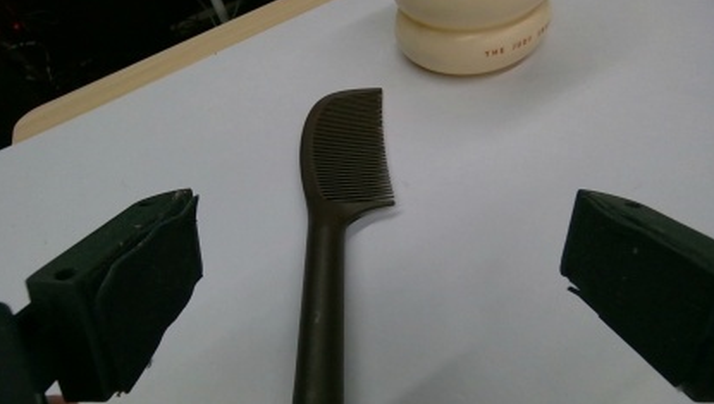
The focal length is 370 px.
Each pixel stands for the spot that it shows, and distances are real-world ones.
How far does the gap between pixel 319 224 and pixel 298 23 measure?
236 millimetres

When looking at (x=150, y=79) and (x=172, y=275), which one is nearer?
(x=172, y=275)

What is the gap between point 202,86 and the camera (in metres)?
0.30

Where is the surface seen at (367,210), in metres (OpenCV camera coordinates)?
(0.005, 0.004, 0.194)

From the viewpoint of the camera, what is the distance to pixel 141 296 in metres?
0.07

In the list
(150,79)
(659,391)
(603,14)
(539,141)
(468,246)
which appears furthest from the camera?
(150,79)

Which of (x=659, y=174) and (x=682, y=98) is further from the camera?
(x=682, y=98)

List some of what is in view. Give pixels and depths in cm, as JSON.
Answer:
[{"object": "cup", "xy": [472, 33], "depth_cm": 22.4}, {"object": "handle", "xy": [320, 305], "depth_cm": 15.5}]

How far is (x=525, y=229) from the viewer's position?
17.8 cm

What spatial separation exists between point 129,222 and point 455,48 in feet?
0.70

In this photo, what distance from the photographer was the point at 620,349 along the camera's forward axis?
14.1 cm

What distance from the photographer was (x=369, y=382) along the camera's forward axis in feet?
0.49

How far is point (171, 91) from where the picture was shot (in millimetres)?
307

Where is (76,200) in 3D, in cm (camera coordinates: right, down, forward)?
(-18.6, -0.1, 24.5)

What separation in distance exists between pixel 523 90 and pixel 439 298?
15.0 centimetres

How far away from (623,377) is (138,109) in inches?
13.74

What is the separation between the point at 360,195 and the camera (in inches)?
7.82

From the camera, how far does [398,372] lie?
14.9 cm
